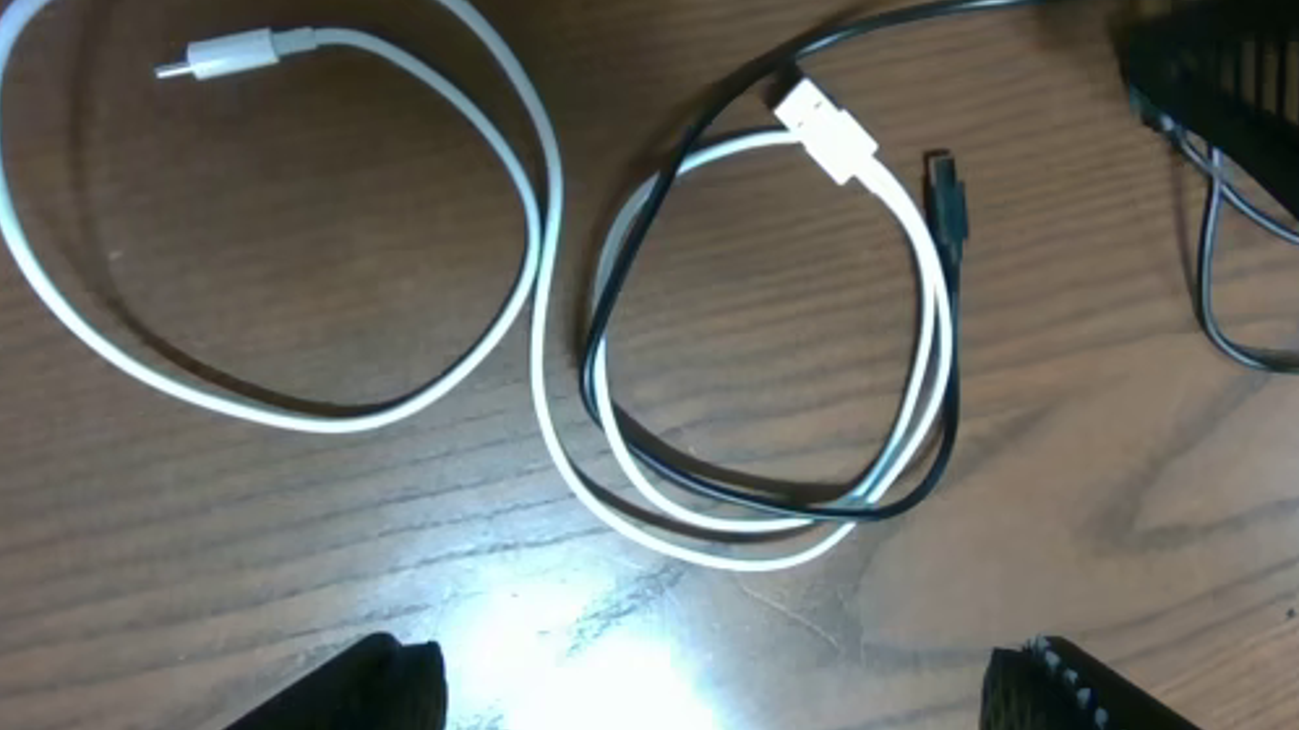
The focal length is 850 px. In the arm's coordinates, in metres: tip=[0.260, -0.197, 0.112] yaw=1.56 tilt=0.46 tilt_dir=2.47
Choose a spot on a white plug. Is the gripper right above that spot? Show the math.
White plug: pixel (246, 50)
Spot straight below the gripper: (572, 478)
Error right in the image ≈ -0.069 m
Error up in the image ≈ 0.096 m
Image right, in the arm's axes = (cos(yaw), sin(yaw)) = (cos(1.56), sin(1.56)) = (0.011, 1.000)
Image up, in the arm's axes = (-sin(yaw), cos(yaw)) = (-1.000, 0.011)
Move = error right × image right + error up × image up = -0.069 × (0.011, 1.000) + 0.096 × (-1.000, 0.011) = (-0.097, -0.068) m
Goal = tip + move = (0.260, -0.197) + (-0.097, -0.068) = (0.163, -0.265) m
Length of the move = √((-0.097)² + (-0.068)²) = 0.118 m
Lined up (within 0.02 m)? 0.118 ≥ 0.02, so no
